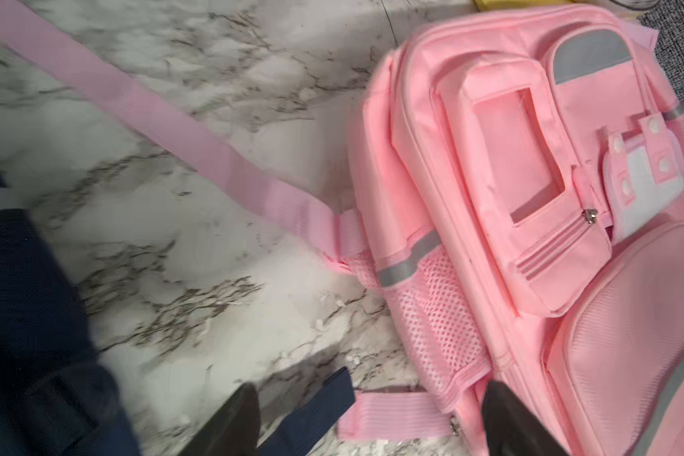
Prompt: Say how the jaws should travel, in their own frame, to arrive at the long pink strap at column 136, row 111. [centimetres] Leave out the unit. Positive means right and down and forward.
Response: (-13.3, -4.5, 13.8)

